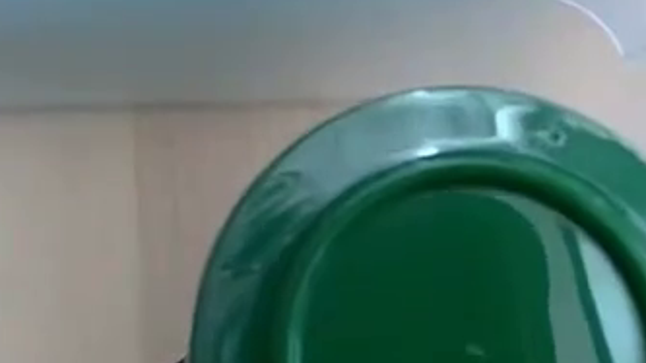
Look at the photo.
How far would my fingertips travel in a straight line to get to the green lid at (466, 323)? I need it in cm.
5cm
